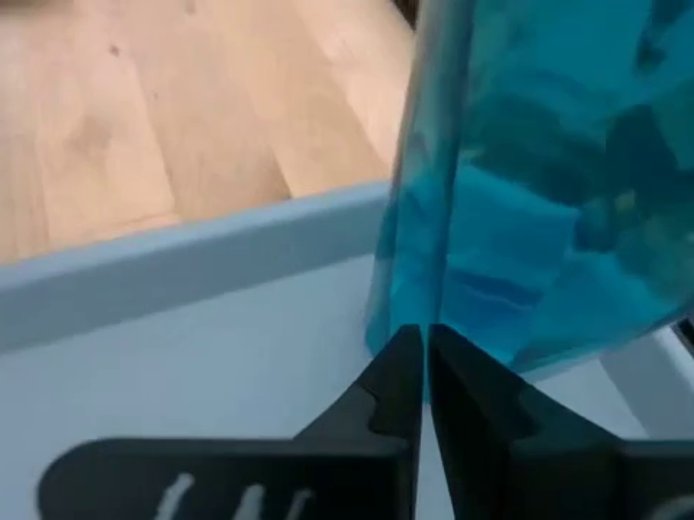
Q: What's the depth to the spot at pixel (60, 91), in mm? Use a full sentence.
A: The distance from the camera to the spot at pixel (60, 91) is 217 millimetres.
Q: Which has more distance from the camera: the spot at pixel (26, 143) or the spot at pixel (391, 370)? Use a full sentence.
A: Between the spot at pixel (391, 370) and the spot at pixel (26, 143), the more distant from the lens is the spot at pixel (26, 143).
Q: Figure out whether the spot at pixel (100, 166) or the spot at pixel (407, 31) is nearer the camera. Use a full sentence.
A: Out of the spot at pixel (407, 31) and the spot at pixel (100, 166), closest to the camera is the spot at pixel (100, 166).
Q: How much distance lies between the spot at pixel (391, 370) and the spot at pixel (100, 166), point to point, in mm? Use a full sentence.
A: The Euclidean distance from the spot at pixel (391, 370) to the spot at pixel (100, 166) measures 172 millimetres.
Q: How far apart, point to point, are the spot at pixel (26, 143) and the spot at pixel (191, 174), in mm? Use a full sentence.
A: The spot at pixel (191, 174) lies at a distance from the spot at pixel (26, 143) of about 67 millimetres.
